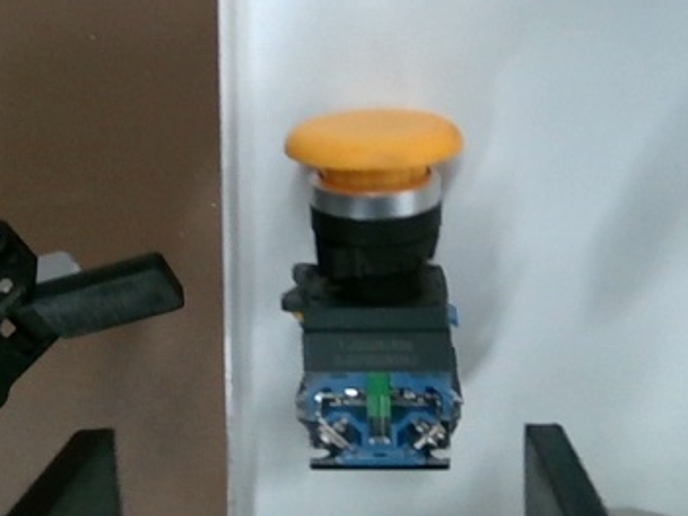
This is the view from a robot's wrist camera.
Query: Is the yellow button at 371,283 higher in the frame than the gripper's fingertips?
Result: Yes
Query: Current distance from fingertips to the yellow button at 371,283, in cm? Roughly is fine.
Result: Roughly 11 cm
